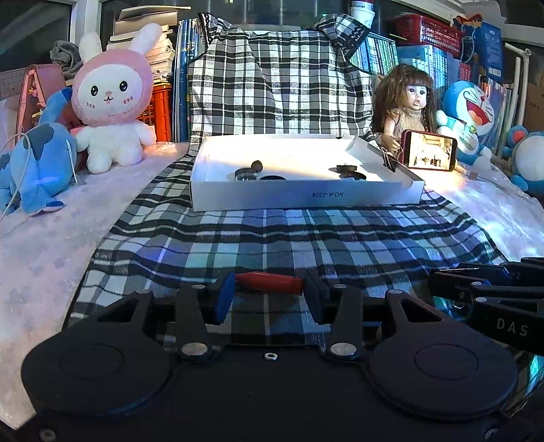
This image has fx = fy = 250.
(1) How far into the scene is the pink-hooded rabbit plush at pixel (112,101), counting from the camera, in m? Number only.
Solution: 0.346
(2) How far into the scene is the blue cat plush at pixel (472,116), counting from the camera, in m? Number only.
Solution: 0.454
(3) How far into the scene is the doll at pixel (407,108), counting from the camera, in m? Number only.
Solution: 0.473
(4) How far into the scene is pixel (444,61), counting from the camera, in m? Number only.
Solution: 0.515
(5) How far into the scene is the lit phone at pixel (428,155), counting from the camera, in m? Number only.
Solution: 0.449
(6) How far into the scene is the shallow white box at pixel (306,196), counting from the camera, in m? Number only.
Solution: 0.277
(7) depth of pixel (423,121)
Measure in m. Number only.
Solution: 0.490
